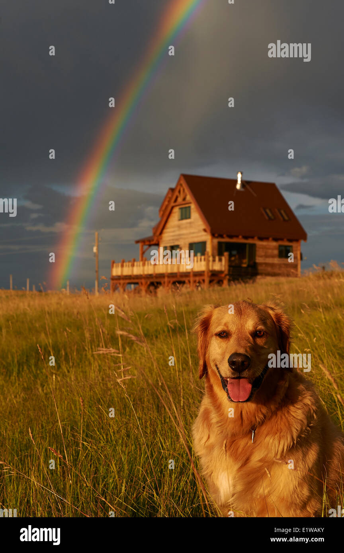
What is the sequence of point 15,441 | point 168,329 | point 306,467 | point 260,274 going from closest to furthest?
point 306,467
point 15,441
point 168,329
point 260,274

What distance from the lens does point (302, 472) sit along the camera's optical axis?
2.64m

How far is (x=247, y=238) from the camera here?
3319 centimetres

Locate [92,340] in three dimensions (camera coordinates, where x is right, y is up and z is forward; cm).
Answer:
(-162, -130, 857)

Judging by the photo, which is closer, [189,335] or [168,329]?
[189,335]

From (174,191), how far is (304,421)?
34242 mm

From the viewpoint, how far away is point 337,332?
635 cm

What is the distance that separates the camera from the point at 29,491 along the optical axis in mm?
3119

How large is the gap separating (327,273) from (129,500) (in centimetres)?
2136

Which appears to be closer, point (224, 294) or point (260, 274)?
point (224, 294)

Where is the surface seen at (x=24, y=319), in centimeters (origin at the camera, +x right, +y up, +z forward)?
(-392, -115, 1121)

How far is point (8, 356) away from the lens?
7562 millimetres

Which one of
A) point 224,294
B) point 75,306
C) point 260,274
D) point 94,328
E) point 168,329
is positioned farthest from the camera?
point 260,274

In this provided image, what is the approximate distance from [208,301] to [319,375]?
8.18m

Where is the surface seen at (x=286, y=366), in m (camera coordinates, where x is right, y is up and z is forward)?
(0.79, -0.62, 2.92)

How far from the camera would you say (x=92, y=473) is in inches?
131

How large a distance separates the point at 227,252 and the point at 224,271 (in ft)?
8.51

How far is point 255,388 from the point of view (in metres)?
2.82

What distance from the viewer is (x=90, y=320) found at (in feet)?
37.2

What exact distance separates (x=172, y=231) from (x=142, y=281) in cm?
605

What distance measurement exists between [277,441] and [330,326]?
4.26 m

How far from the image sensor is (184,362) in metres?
5.97

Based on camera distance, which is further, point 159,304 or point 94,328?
point 159,304
